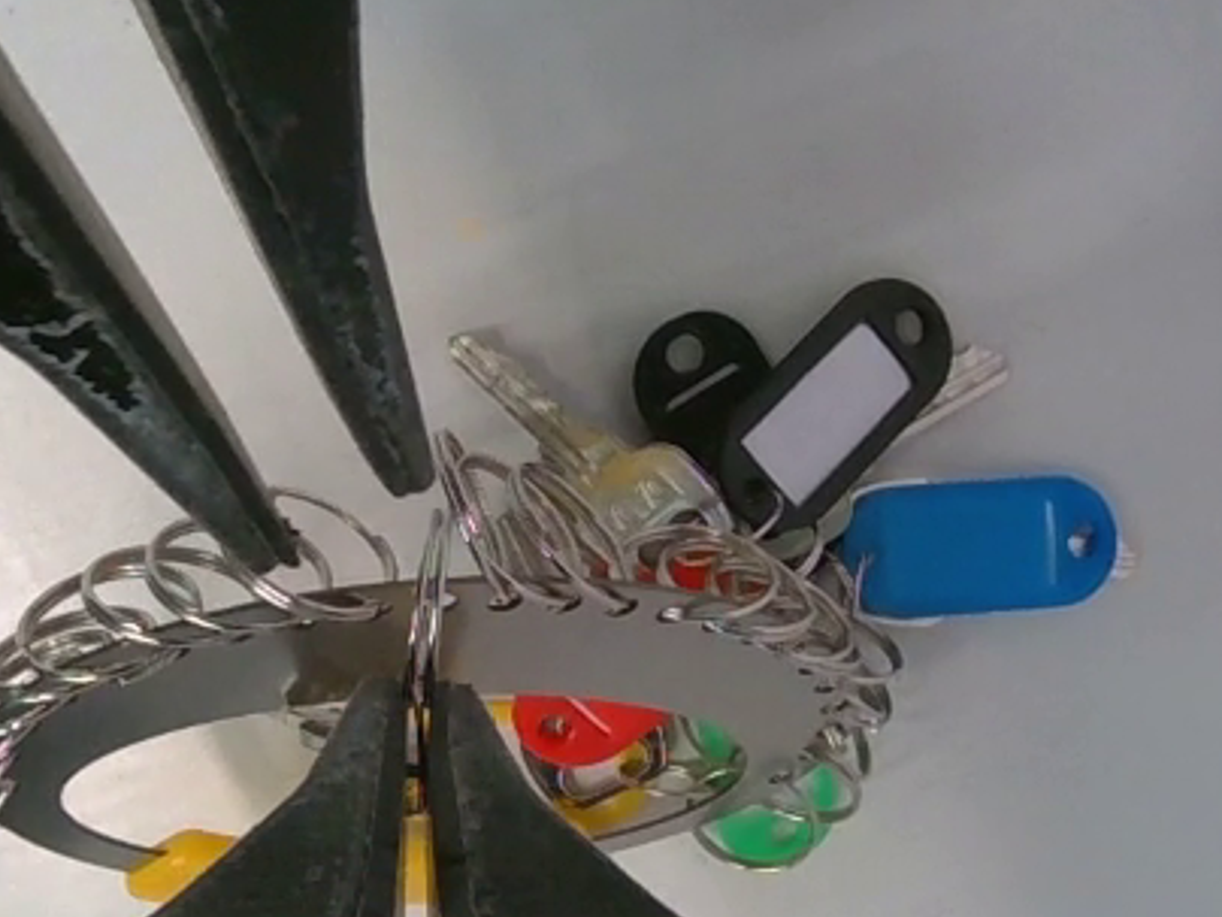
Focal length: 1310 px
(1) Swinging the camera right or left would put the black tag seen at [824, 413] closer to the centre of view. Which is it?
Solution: right
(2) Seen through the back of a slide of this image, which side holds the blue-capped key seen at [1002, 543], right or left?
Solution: left
